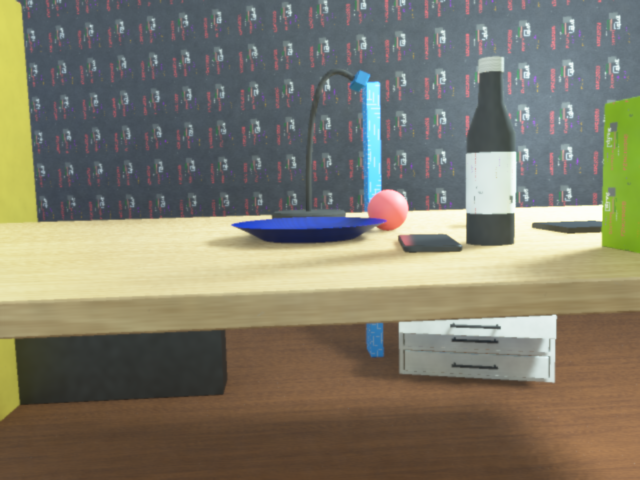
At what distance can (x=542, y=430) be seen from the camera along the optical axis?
65.76 inches

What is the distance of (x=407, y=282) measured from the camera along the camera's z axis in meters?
0.490

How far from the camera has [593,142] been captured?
3.759 meters

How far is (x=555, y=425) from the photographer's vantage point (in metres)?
1.701

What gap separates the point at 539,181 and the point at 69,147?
11.737 ft

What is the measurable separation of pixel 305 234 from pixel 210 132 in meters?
3.788

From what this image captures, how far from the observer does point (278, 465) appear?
1505 millimetres

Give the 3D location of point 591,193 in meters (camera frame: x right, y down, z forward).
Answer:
(1.760, -0.301, 3.795)

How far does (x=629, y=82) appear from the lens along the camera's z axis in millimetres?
3672

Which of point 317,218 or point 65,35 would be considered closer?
point 317,218

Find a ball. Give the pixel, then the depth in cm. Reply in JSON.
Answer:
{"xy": [388, 209], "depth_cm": 93.0}

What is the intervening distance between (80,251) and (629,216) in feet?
2.209

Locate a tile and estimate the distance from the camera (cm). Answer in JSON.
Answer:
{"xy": [570, 226], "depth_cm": 85.8}

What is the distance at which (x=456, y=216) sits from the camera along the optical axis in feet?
4.140

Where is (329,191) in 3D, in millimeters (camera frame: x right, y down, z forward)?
(68, -349, 4217)

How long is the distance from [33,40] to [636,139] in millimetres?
5051

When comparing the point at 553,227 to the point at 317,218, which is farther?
the point at 317,218

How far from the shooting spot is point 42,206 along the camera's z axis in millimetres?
4820

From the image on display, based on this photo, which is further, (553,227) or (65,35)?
(65,35)
